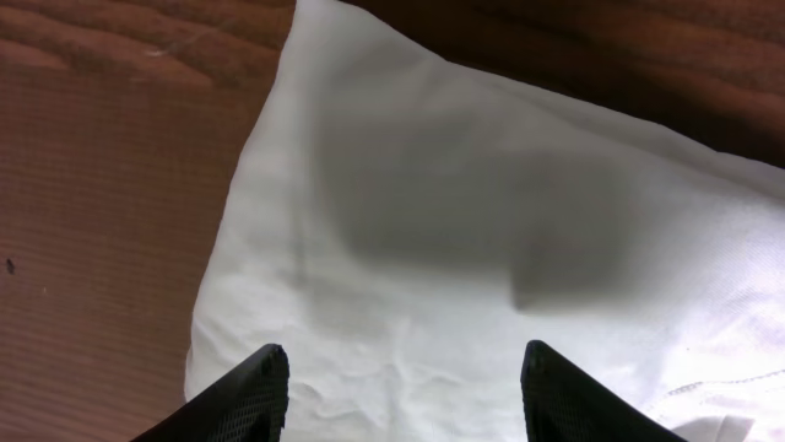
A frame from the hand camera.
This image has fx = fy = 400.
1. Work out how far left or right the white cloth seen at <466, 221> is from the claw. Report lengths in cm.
right by 2.4 centimeters
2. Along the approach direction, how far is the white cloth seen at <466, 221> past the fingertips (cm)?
4.9 centimeters
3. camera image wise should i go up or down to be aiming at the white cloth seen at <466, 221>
up
